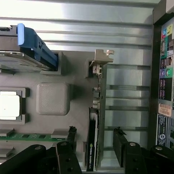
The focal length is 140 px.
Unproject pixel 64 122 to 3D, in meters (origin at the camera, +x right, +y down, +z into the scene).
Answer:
(-0.042, 0.066, 0.267)

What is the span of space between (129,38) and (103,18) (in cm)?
6.2

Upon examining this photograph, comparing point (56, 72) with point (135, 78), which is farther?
point (135, 78)

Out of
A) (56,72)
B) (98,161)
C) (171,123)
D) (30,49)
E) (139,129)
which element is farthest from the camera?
(139,129)

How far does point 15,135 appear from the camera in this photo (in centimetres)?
25.4

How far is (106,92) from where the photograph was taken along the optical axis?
26.8 centimetres

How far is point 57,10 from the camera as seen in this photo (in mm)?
270

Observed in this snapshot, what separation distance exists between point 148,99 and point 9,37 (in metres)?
0.240

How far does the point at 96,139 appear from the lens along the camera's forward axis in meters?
0.191

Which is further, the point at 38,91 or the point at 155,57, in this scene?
the point at 155,57

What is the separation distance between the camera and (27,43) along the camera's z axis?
0.109 metres

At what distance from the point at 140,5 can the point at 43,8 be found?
0.186 m

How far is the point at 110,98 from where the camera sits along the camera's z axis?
27.5 cm

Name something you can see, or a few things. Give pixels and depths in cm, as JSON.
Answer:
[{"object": "gpu", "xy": [94, 108], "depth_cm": 20.0}]

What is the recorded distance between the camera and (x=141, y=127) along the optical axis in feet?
0.902

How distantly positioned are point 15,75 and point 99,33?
174 millimetres

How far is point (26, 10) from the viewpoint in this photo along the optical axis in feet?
0.883

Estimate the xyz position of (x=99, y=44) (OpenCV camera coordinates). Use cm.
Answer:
(2.5, -8.1, 27.2)
